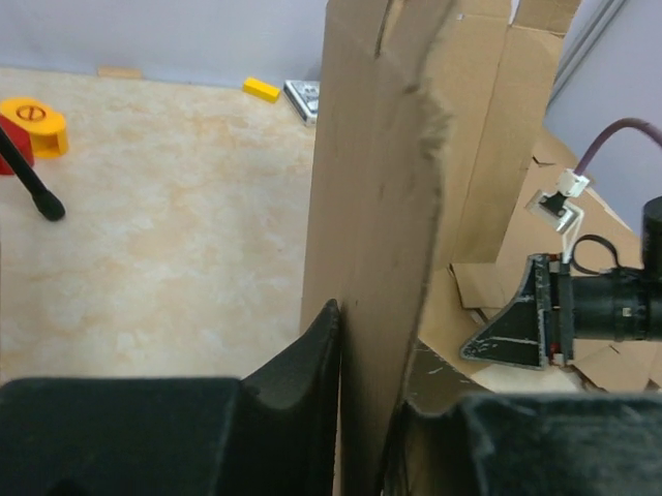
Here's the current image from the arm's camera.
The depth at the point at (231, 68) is 66.4 centimeters.
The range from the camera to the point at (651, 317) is 34.0 centimeters.
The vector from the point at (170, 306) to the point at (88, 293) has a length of 6.5 centimeters.
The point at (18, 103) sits 45.9 centimeters from the camera.
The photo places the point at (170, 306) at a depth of 39.8 centimeters.
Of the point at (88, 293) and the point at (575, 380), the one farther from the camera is the point at (575, 380).
